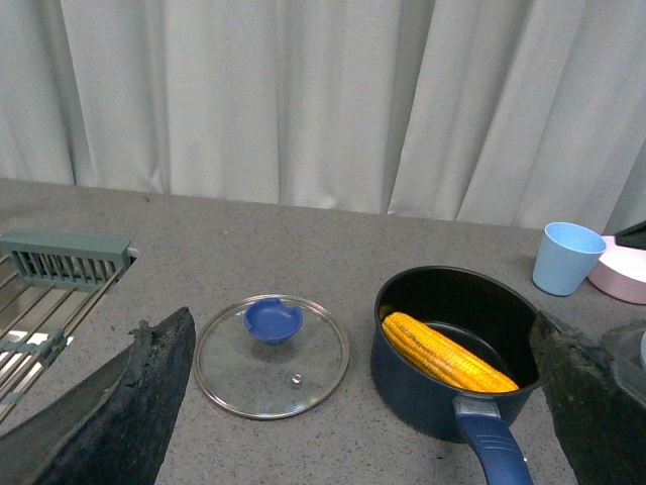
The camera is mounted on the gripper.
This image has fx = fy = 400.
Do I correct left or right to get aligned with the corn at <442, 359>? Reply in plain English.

Right for the corn at <442, 359>.

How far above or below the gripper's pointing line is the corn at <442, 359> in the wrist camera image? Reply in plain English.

A correction of 19.9 cm down.

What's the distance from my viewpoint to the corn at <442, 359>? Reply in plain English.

Maybe 36.1 cm.

